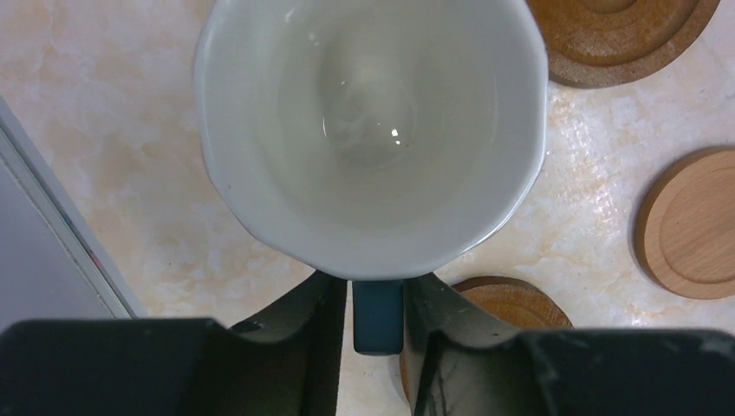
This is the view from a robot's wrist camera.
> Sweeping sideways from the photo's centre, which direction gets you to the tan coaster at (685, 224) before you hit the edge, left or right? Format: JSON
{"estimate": "right"}
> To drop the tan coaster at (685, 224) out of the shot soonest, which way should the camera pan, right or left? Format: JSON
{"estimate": "left"}
